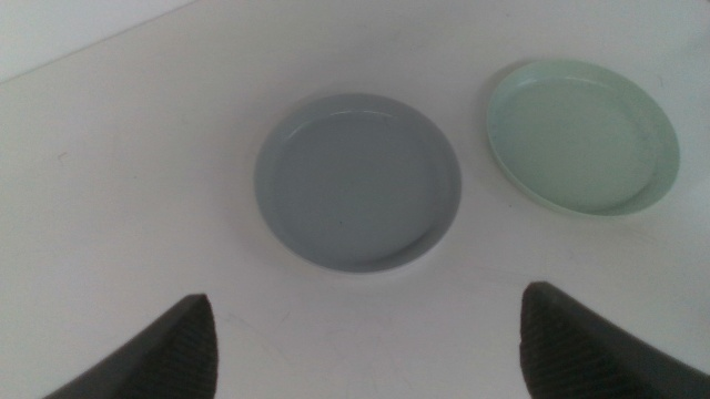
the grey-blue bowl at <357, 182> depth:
49.1 cm
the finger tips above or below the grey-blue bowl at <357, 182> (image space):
below
